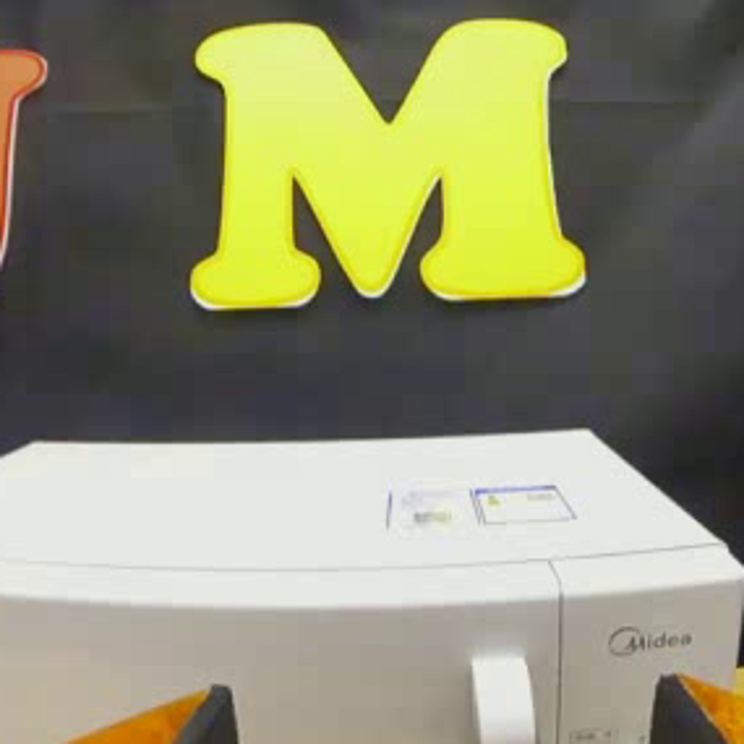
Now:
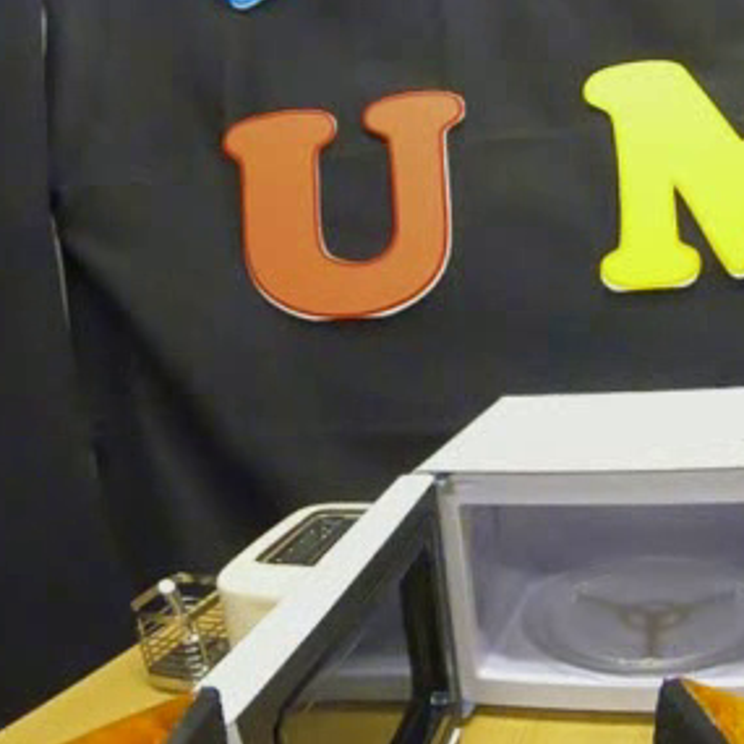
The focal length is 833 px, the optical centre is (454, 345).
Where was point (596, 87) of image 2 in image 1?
[211, 52]
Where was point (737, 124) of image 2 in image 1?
[383, 104]
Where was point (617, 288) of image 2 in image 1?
[211, 305]
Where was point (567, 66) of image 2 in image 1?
[181, 26]
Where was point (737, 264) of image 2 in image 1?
[368, 280]
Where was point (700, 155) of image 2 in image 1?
[331, 139]
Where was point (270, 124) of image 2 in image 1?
out of view
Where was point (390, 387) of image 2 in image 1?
out of view
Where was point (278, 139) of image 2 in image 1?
out of view
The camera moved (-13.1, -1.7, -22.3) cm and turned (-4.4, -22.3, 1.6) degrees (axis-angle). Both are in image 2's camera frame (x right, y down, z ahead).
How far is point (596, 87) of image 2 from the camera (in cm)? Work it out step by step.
Same point in image 1: (211, 52)
Lens distortion: too large to triangulate
Depth by eye ≈ 96.6 cm
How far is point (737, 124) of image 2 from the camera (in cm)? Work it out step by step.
Same point in image 1: (383, 104)
Lens distortion: too large to triangulate
Depth by eye ≈ 92.8 cm
